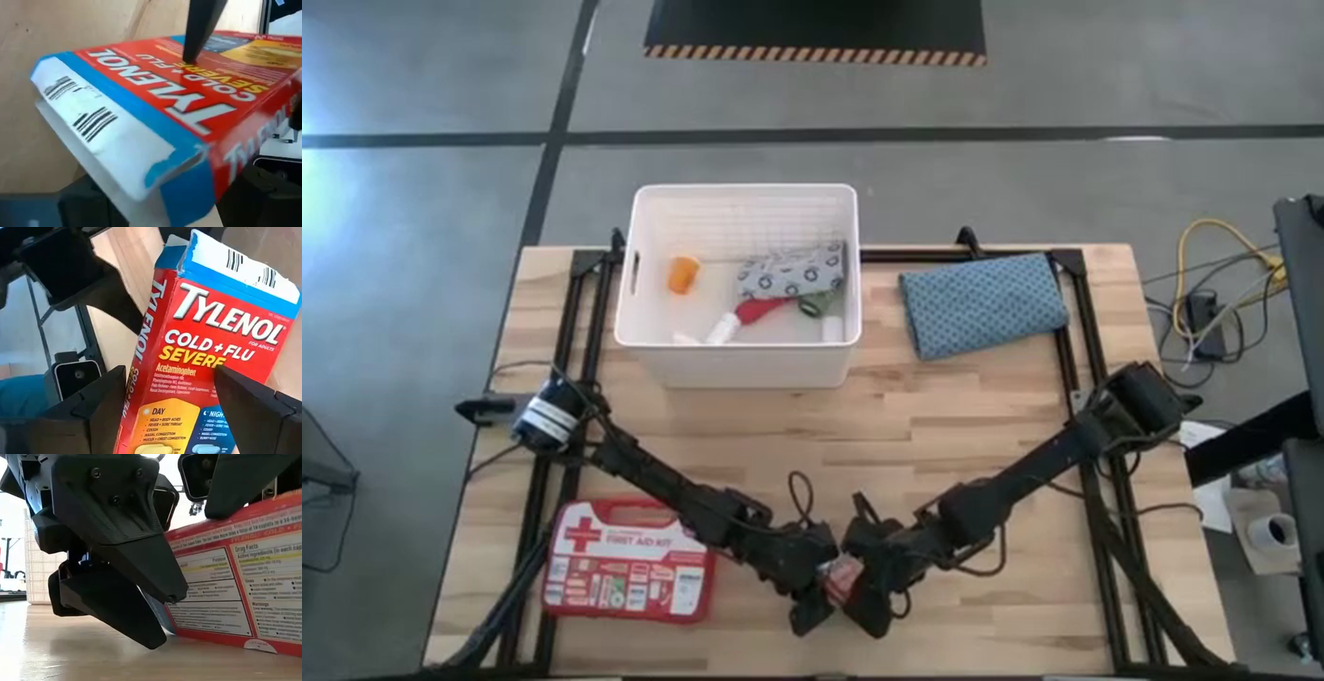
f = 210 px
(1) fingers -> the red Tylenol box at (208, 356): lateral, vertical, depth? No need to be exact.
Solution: right 0.01 metres; up 0.02 metres; back 0.01 metres
